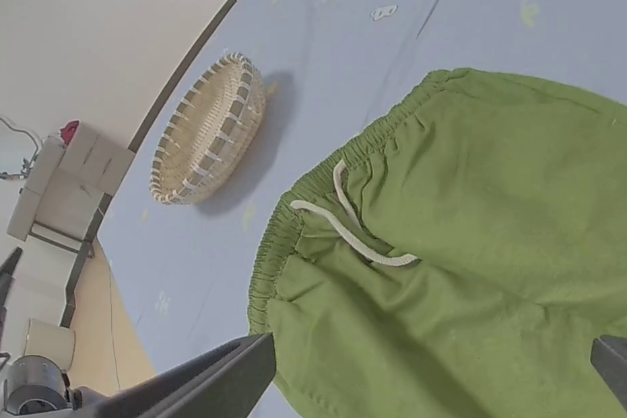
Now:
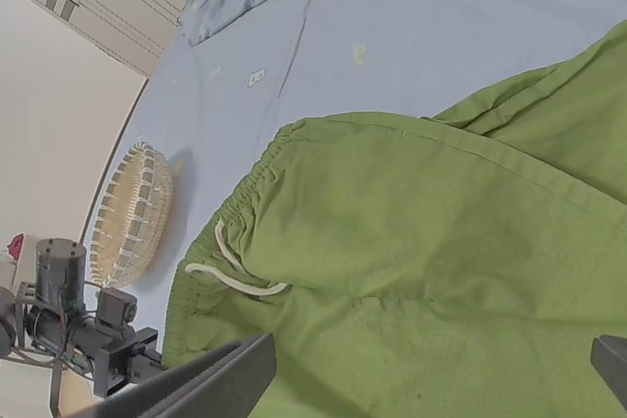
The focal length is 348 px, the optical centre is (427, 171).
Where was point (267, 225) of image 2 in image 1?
[417, 182]
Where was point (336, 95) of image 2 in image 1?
[498, 53]
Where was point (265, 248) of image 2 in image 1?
[412, 209]
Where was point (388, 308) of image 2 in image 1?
[552, 321]
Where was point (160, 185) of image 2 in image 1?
[254, 104]
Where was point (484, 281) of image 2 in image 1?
out of view
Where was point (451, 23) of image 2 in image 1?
out of view
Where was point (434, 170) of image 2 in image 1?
out of view
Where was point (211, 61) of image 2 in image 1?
out of view
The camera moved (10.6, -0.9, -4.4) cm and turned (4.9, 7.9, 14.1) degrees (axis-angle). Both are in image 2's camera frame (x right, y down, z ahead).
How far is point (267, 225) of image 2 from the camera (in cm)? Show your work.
Same point in image 1: (417, 182)
Lens distortion: too large to triangulate
Depth by eye: about 30.5 cm
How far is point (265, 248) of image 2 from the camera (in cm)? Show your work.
Same point in image 1: (412, 209)
Lens distortion: too large to triangulate
Depth by eye: about 29.5 cm
